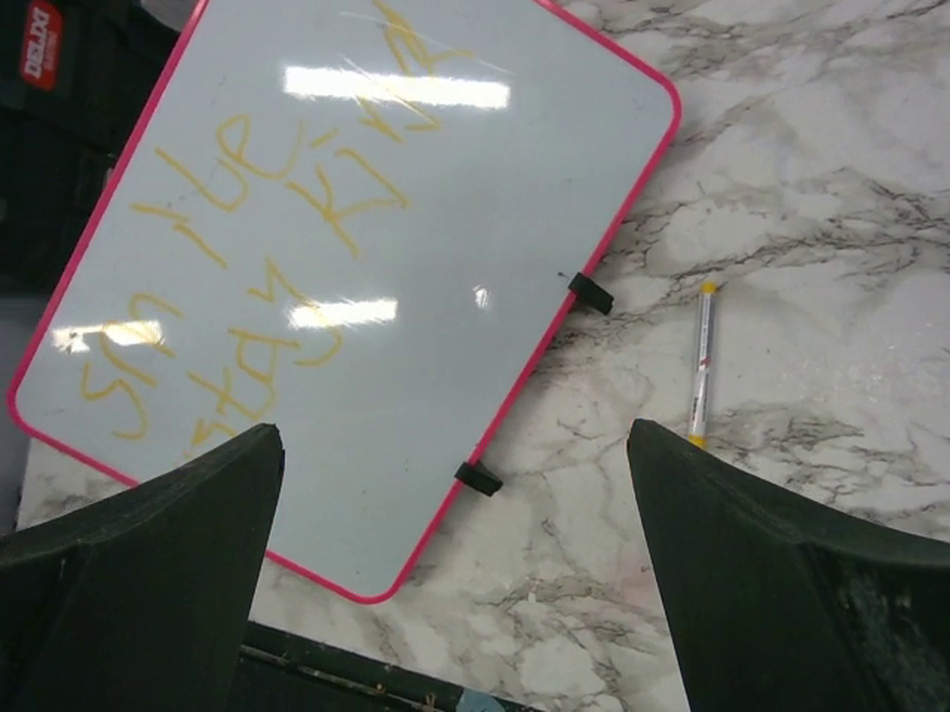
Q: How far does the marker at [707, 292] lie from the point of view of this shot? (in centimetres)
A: 38.5 centimeters
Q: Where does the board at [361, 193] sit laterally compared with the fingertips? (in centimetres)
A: 6.8 centimeters to the left
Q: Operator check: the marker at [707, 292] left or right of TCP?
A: Right
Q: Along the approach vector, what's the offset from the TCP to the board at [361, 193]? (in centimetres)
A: 24.6 centimeters
